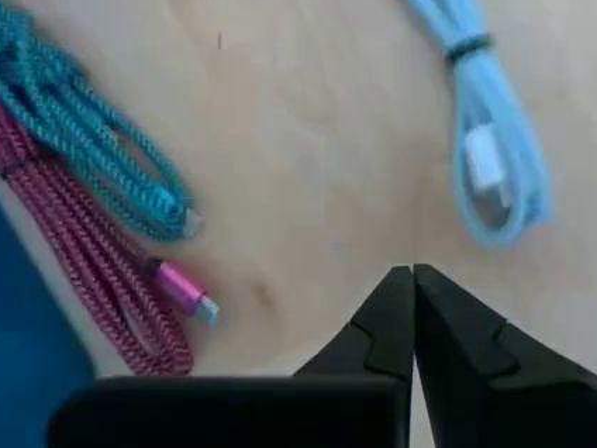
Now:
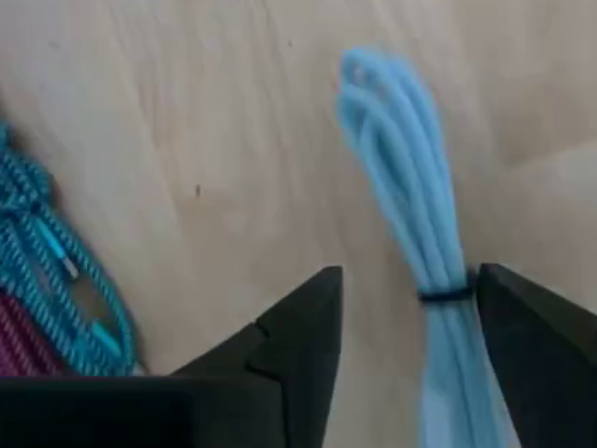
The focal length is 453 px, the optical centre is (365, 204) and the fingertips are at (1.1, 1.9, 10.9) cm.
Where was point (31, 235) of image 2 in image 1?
[72, 102]
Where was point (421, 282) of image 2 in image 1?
[448, 39]
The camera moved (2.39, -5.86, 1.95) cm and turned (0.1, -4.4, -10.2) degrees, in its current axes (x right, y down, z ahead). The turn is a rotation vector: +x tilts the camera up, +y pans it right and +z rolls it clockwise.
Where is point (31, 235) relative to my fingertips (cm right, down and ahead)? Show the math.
Match in image 1: (72, 102)
Lens distortion: small
With the camera's turn undone = (72, 102) rotated by (-0.1, 4.4, 10.2) degrees = (140, 62)
Parallax in y = 62 − 235 = -173 px
Pixels from centre = 62 − 204 = -142 px
Depth = (focal length × move down − pixels from centre × move ahead) ÷ parallax = (453 × (-5.86) − (-142) × 1.95) ÷ (-173) = (-2654.58 − (-276.9)) ÷ (-173) = -2377.68 ÷ (-173) = 13.7 cm
Right of the camera = (x − centre x) × depth ÷ focal length = (31 − 365) × 13.7 ÷ 453 = -10.1 cm
Down from the camera = (y − centre y) × depth ÷ focal length = (235 − 204) × 13.7 ÷ 453 = 0.9 cm
From the fingertips = (right, down, depth) − fingertips = (-10.1, 0.9, 13.7) − (1.1, 1.9, 10.9) = (-11.2, -1.0, 2.8) cm
If I closed now, would that point be between the fingertips? no
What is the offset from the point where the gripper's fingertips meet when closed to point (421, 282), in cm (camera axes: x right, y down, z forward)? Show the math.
Match in image 1: (448, 39)
Lens distortion: small
With the camera's turn undone = (448, 39) rotated by (-0.1, 4.4, 10.2) degrees = (513, 57)
Parallax in y = 57 − 282 = -225 px
Pixels from centre = 57 − 204 = -147 px
Depth = (focal length × move down − pixels from centre × move ahead) ÷ parallax = (453 × (-5.86) − (-147) × 1.95) ÷ (-225) = (-2654.58 − (-286.65)) ÷ (-225) = -2367.93 ÷ (-225) = 10.5 cm
Right of the camera = (x − centre x) × depth ÷ focal length = (421 − 365) × 10.5 ÷ 453 = 1.3 cm
Down from the camera = (y − centre y) × depth ÷ focal length = (282 − 204) × 10.5 ÷ 453 = 1.8 cm
From the fingertips = (right, down, depth) − fingertips = (1.3, 1.8, 10.5) − (1.1, 1.9, 10.9) = (0.2, -0.1, -0.4) cm
If I closed now, would that point be between the fingertips? yes
